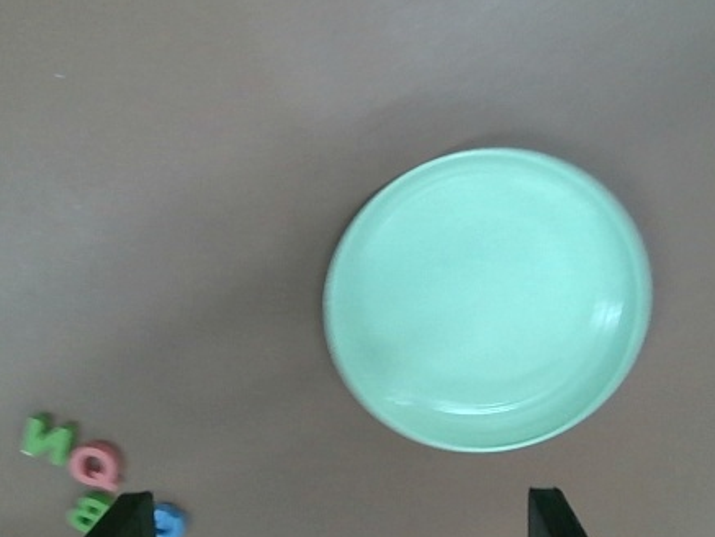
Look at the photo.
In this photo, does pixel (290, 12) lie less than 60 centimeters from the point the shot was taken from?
Yes

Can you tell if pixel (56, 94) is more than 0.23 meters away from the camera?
Yes

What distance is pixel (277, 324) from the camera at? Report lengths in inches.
16.9 inches

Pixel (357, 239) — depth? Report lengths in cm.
39.0 centimeters

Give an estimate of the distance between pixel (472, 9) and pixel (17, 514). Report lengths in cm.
48.2 centimeters

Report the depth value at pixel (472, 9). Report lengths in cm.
36.8 centimeters

